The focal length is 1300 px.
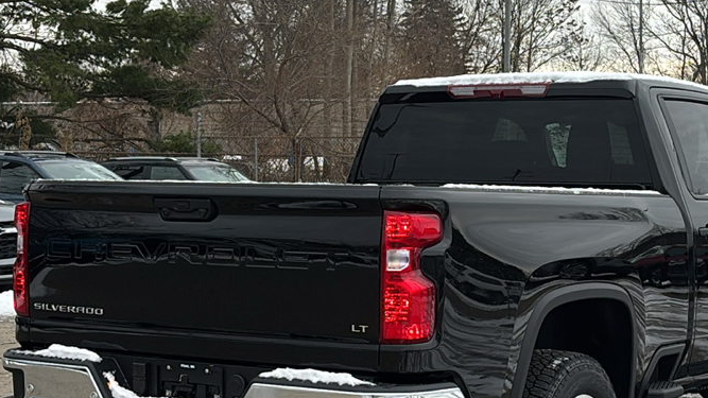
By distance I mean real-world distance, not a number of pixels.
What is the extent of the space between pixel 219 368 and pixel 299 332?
0.37 meters

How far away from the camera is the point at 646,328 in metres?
5.37

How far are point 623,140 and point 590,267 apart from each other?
112 cm

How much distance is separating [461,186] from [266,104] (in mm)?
35509

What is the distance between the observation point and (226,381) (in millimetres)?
4558

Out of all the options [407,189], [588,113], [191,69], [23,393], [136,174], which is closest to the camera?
[407,189]

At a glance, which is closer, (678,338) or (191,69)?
(678,338)

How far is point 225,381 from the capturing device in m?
4.56

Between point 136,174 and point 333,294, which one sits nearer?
point 333,294

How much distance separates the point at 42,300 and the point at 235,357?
1.00 metres

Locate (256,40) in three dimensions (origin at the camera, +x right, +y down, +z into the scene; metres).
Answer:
(-3.15, -5.16, 42.68)

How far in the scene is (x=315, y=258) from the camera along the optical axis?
4.36 m

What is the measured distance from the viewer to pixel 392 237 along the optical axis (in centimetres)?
424

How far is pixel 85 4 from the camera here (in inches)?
1181

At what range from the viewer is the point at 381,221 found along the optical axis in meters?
4.24

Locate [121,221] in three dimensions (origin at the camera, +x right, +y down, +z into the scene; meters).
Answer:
(-0.85, 0.08, 4.89)

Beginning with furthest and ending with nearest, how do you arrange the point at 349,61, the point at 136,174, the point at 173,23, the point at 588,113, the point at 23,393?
the point at 349,61 → the point at 173,23 → the point at 136,174 → the point at 588,113 → the point at 23,393

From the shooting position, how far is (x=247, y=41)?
142 ft

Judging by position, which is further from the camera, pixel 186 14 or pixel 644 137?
pixel 186 14

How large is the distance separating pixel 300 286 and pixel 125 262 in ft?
2.70

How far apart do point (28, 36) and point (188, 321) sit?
89.2 feet

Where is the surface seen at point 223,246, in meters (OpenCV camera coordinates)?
(-0.45, 0.17, 4.59)

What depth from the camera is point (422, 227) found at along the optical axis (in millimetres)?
4258
